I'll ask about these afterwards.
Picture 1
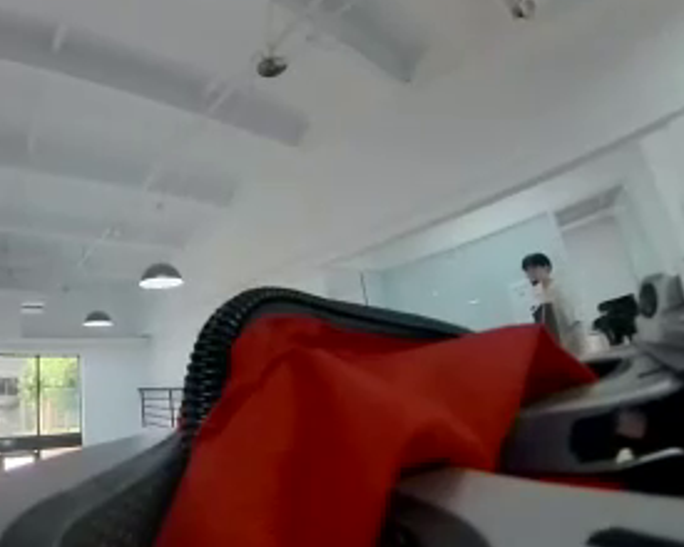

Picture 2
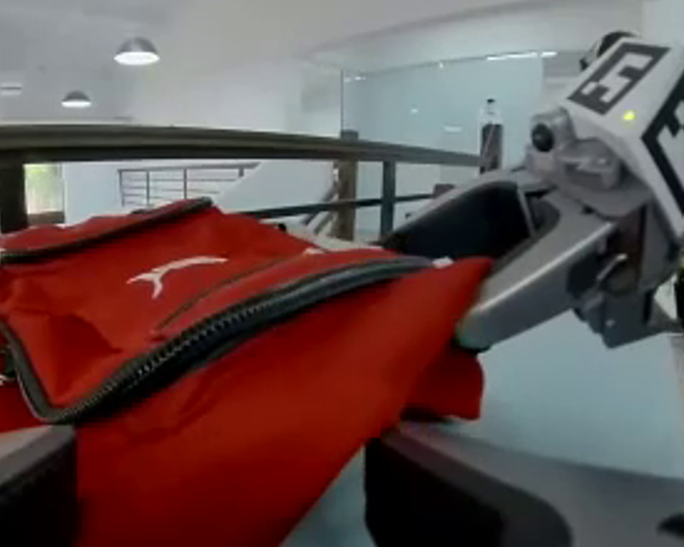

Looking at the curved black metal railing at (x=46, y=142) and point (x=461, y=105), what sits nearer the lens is the curved black metal railing at (x=46, y=142).
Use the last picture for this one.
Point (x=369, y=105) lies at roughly 544 cm from the camera.
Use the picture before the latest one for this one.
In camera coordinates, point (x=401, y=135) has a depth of 360 cm.
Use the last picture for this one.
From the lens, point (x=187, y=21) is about 464 cm away.
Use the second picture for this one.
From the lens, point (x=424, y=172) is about 489 cm away.
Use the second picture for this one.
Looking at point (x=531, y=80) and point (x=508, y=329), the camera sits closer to point (x=508, y=329).
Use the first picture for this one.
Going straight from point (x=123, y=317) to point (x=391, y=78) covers 643 cm.
